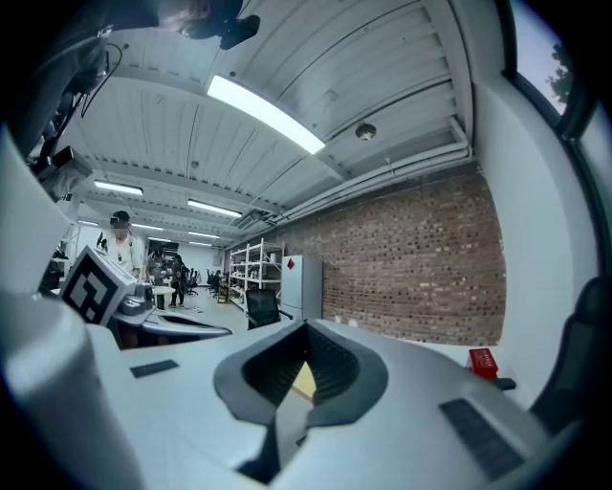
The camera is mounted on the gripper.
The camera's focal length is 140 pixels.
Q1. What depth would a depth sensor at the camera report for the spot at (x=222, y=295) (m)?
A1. Roughly 4.3 meters.

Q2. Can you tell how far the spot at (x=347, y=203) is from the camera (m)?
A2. Roughly 2.4 meters.

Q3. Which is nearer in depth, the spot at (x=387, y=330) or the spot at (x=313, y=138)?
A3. The spot at (x=313, y=138).

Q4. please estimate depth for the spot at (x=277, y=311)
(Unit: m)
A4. Roughly 1.9 meters.

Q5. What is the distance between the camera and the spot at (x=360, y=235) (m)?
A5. Roughly 2.1 meters.

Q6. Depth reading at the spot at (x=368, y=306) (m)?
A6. Roughly 1.9 meters.

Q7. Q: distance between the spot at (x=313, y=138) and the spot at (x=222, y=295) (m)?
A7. Roughly 5.1 meters.

